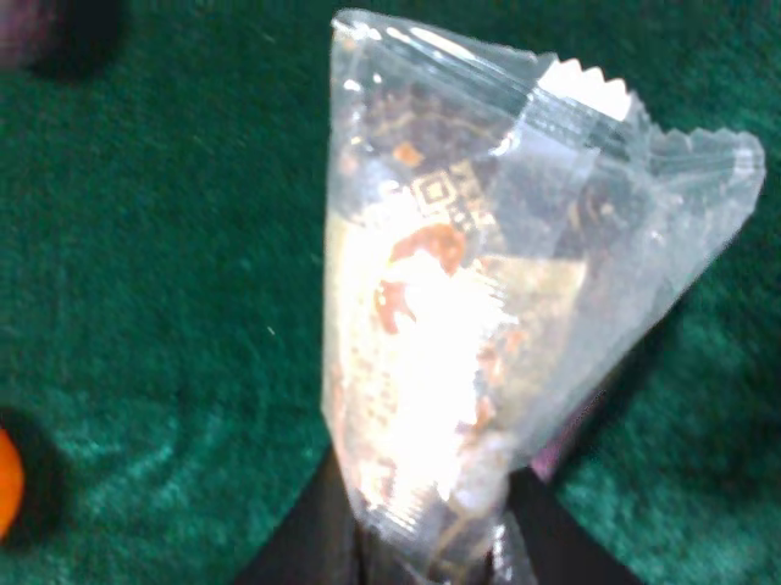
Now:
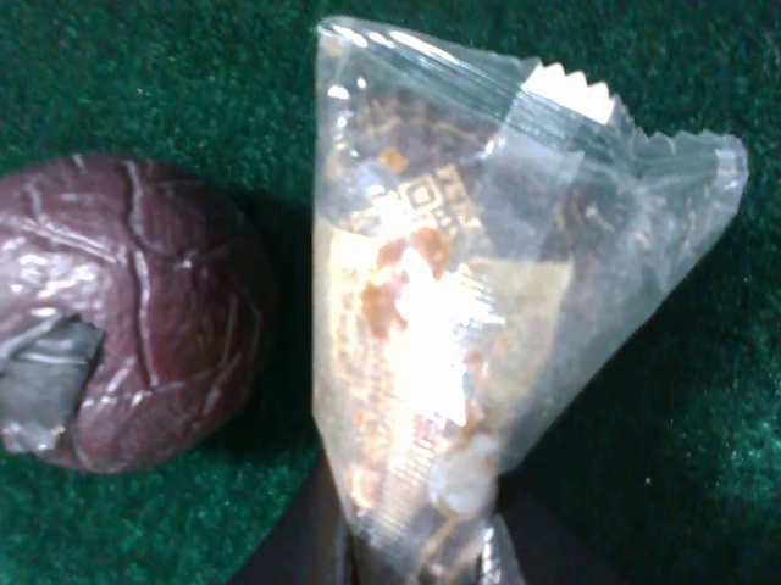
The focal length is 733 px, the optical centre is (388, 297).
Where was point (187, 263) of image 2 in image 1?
out of view
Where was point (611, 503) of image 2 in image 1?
[253, 64]
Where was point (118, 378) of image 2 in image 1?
out of view
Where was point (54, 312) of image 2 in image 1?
out of view
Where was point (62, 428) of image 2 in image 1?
out of view
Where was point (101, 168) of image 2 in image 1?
out of view
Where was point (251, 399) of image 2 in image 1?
[73, 55]
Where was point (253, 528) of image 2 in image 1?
[89, 123]
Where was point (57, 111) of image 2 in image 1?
out of view
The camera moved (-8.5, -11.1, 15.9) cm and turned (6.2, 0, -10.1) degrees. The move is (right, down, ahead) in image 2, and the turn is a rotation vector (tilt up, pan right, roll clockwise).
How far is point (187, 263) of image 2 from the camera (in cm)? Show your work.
Match in image 1: out of view, so can't triangulate
Depth ≈ 11.8 cm
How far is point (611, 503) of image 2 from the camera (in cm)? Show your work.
Match in image 1: (253, 64)
Lens distortion: small
With the camera's turn undone = (253, 64) rotated by (-6.2, 0, 10.1) degrees = (292, 129)
Shift in y = 129 - 503 = -374 px
Pixels from centre = 129 - 297 = -168 px
Depth = (focal length * move down - pixels from centre * move ahead) / shift = (733 * (-11.1) - (-168) * 15.9) / (-374) = (-8136.3 - (-2671.2)) / (-374) = -5465.1 / (-374) = 14.6 cm
